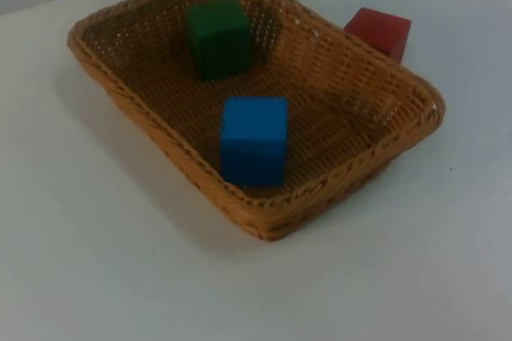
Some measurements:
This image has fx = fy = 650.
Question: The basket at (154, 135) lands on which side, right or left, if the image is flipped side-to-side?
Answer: right

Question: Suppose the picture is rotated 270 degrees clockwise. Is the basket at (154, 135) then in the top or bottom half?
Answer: bottom

